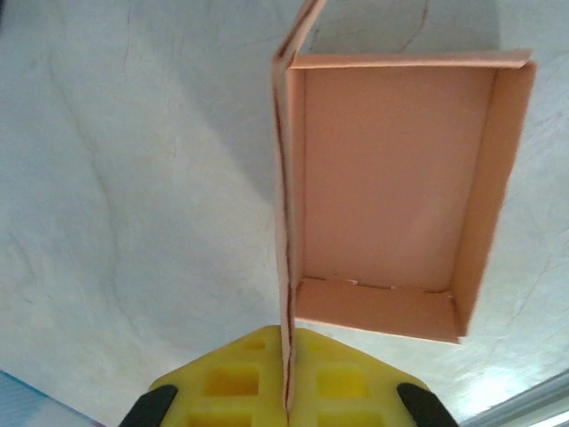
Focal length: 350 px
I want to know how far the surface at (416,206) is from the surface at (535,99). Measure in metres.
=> 0.08 m
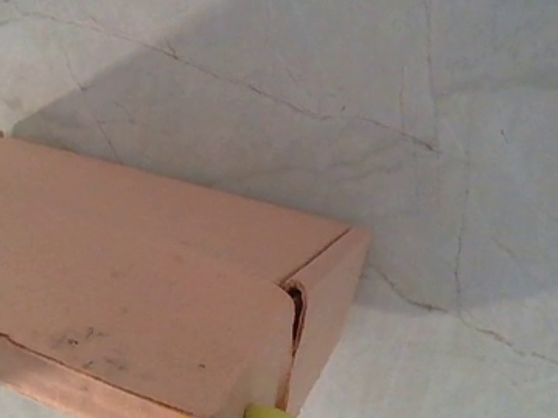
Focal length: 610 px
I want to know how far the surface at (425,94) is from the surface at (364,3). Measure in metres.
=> 0.04 m
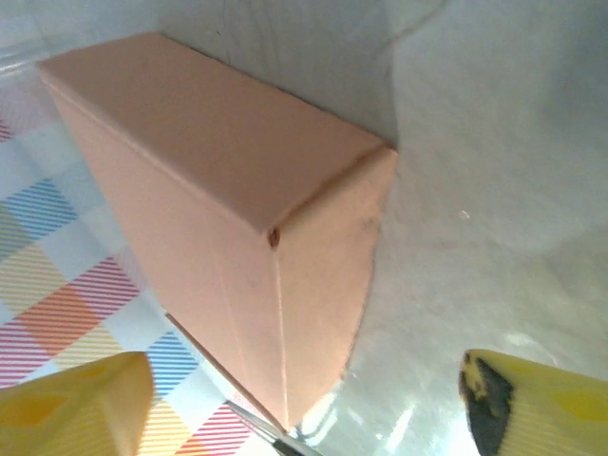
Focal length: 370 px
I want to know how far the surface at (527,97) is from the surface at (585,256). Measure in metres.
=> 0.03 m
